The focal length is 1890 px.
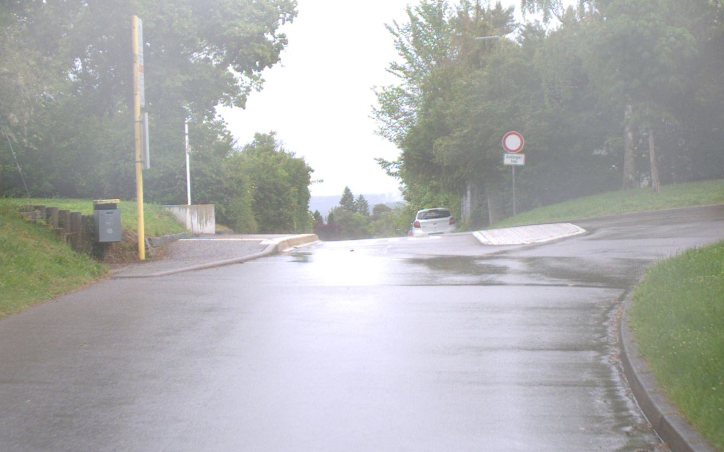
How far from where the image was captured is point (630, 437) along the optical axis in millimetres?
10053

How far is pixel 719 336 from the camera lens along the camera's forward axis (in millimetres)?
12819

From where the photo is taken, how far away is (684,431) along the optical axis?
10092 mm

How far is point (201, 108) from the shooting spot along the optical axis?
47597mm

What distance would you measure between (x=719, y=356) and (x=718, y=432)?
2.60 meters

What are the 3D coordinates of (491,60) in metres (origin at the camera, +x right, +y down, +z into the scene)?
(4.28, -5.45, 62.42)

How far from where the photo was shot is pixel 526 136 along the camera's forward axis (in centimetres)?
5256

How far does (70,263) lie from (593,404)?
10955mm

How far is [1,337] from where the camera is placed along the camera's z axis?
14.3 metres

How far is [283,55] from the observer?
45877 millimetres

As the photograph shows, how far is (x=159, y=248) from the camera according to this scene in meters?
28.2

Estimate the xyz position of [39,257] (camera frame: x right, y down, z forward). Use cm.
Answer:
(-356, 34, 2079)

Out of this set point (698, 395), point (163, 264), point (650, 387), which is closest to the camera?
point (698, 395)

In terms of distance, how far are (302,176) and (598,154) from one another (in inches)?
589

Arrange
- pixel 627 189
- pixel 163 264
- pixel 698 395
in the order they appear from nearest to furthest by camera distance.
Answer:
pixel 698 395
pixel 163 264
pixel 627 189

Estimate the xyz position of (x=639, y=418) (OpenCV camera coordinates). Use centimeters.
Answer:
(157, 108, 1068)

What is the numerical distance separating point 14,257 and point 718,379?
10.9m

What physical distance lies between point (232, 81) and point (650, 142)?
13.7 m

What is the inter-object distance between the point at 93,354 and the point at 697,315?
4.53 metres

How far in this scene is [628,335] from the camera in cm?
1551

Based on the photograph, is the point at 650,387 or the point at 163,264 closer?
the point at 650,387
